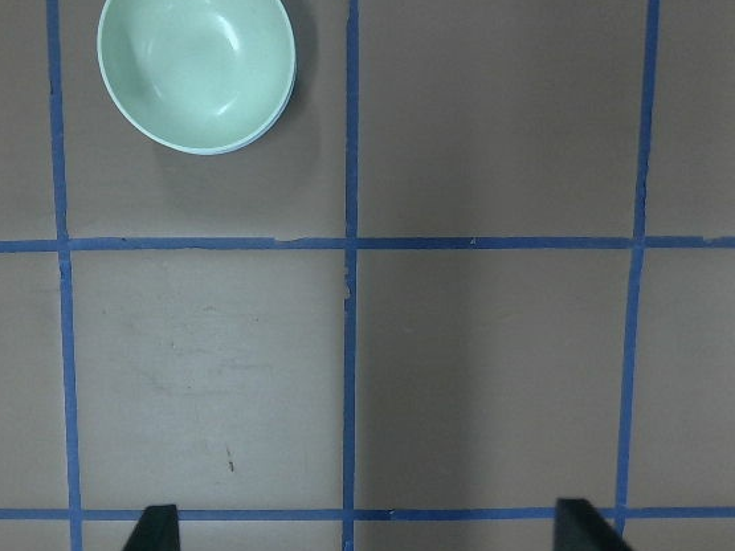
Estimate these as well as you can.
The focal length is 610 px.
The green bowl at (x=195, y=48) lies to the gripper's left.
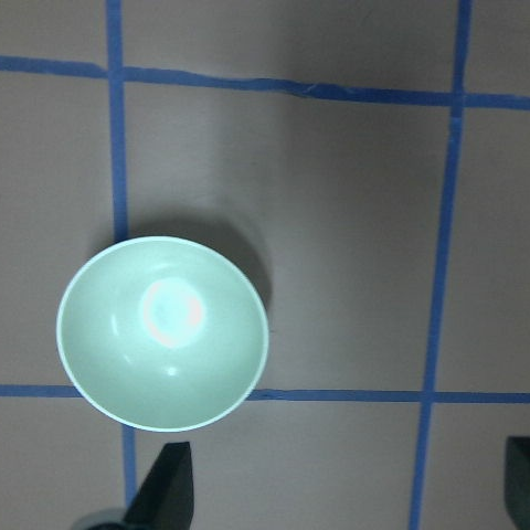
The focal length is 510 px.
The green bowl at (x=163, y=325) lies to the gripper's left.
